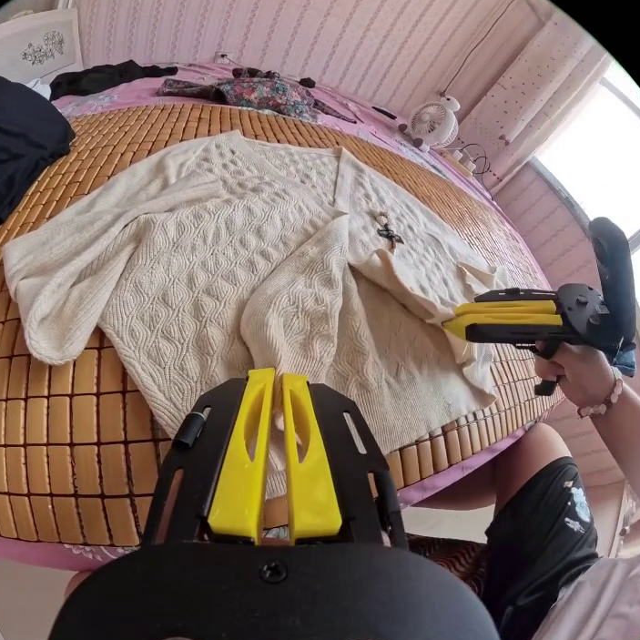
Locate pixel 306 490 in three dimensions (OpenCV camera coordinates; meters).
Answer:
(-0.003, 0.048, 0.062)

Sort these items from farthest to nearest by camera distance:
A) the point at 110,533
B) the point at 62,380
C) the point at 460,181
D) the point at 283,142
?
the point at 460,181, the point at 283,142, the point at 62,380, the point at 110,533

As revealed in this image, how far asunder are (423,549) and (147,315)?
59.0 cm

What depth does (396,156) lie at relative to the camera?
2.482 ft

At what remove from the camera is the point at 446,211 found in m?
0.65

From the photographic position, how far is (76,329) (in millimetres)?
146

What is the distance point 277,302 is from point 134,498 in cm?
19.7

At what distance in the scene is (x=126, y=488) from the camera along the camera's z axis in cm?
12.1

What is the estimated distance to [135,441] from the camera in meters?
0.14

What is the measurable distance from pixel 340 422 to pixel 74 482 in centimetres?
20.4

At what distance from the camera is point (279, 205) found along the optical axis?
0.32 metres

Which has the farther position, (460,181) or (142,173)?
(460,181)

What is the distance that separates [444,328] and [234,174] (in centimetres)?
35.0

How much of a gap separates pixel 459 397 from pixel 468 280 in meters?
0.25

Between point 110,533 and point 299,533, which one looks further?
point 110,533

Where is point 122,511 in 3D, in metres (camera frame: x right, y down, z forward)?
(-0.141, 0.132, 0.111)

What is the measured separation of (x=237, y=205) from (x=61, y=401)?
0.875ft

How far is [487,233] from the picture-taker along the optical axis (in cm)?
75.6

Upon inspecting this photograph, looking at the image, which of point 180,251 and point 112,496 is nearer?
point 112,496

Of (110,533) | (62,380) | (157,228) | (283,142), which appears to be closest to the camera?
(110,533)

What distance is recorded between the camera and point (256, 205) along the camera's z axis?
0.29 metres

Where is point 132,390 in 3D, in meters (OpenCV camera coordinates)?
(-0.147, 0.050, 0.160)

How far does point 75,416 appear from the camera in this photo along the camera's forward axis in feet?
0.42
